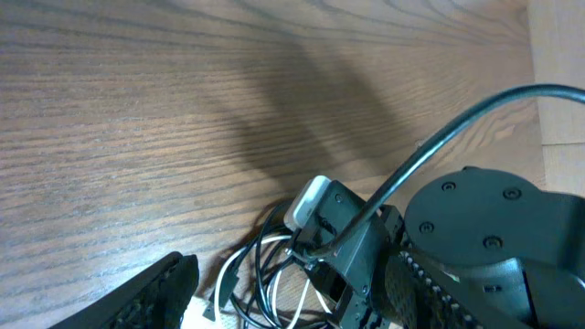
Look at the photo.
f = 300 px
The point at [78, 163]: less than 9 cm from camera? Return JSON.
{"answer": false}
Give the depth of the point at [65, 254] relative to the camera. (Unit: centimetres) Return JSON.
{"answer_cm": 20.4}
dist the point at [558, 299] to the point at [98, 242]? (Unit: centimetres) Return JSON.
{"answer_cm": 26.4}
